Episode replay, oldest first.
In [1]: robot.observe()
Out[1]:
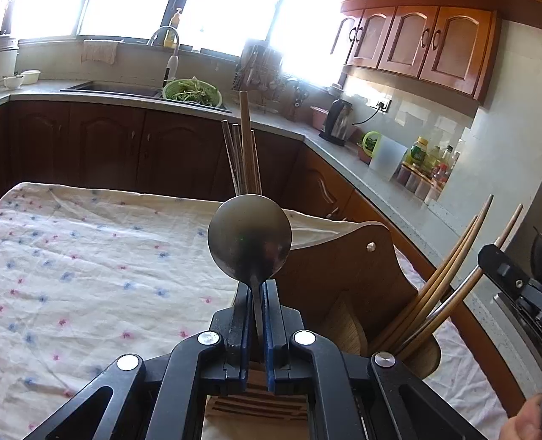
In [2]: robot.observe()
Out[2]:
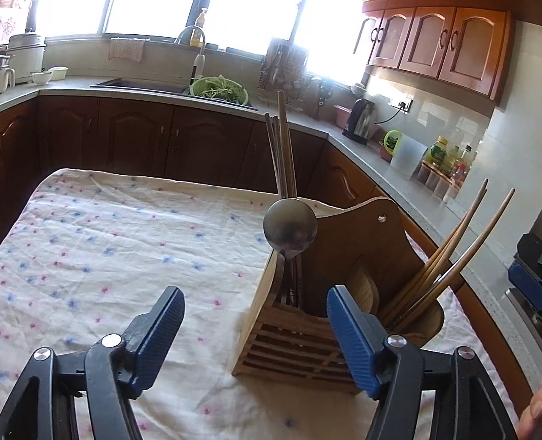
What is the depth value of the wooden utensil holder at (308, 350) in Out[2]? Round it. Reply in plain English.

Around 18 centimeters.

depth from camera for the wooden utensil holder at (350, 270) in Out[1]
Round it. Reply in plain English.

Around 17 centimeters.

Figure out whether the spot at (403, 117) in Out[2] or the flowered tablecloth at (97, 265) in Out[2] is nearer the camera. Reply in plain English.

Closer: the flowered tablecloth at (97, 265) in Out[2]

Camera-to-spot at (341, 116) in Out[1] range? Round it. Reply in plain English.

I'd estimate 121 centimeters.

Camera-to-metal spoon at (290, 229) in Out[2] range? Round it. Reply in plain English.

It's 17 centimeters away.

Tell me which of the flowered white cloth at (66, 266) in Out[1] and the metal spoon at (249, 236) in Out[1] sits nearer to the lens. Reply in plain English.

The metal spoon is the nearer one.

